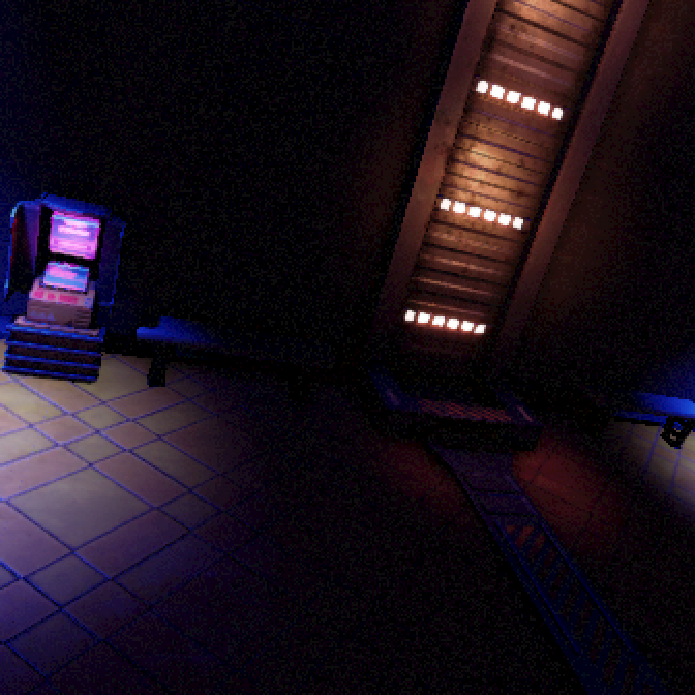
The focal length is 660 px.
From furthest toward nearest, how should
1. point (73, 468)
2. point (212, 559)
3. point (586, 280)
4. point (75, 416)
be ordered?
point (586, 280)
point (75, 416)
point (73, 468)
point (212, 559)

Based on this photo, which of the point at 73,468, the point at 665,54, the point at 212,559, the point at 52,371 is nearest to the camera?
the point at 212,559

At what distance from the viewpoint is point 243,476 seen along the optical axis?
23.9 feet

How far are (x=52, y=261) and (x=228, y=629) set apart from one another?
5.02 metres

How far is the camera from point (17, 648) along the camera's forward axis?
15.9ft

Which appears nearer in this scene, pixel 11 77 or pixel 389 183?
pixel 11 77

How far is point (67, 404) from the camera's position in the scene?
777 centimetres

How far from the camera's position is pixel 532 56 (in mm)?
8815

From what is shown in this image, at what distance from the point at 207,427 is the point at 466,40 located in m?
5.79

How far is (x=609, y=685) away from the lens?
18.3ft

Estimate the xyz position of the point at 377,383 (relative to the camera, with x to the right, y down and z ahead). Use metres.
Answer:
(0.47, 0.51, 9.32)

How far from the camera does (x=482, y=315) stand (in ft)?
34.0

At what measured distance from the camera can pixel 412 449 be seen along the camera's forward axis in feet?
28.7

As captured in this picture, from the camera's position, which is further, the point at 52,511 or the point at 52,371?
the point at 52,371

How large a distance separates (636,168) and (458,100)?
3.41m

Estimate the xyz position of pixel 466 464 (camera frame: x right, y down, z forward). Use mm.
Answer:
(1600, 1538, 8544)

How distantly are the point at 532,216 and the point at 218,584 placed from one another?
22.6ft

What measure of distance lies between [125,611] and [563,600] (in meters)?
4.10

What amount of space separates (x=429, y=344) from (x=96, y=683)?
682cm

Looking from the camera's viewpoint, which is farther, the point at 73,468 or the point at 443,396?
the point at 443,396

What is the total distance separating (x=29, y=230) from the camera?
25.6 ft

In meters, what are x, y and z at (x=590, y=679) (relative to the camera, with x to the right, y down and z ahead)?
(2.16, 2.93, 5.58)

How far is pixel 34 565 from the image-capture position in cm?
554
